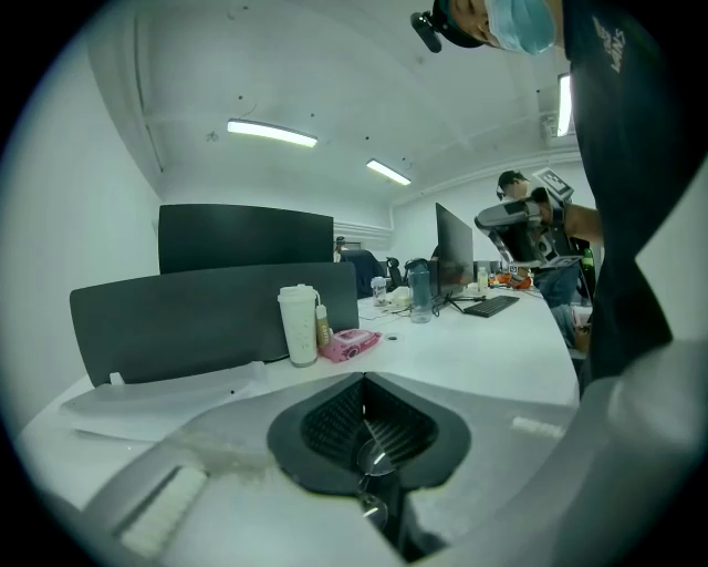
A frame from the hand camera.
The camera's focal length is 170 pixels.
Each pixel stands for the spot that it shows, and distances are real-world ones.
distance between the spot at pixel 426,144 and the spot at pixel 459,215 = 5 ft
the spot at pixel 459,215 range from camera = 10 ft
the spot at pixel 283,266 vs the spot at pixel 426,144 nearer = The spot at pixel 283,266
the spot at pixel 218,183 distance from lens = 7 ft
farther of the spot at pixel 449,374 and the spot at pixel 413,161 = The spot at pixel 413,161
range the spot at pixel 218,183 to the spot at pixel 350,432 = 12 ft
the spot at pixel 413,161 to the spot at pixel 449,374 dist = 13 ft
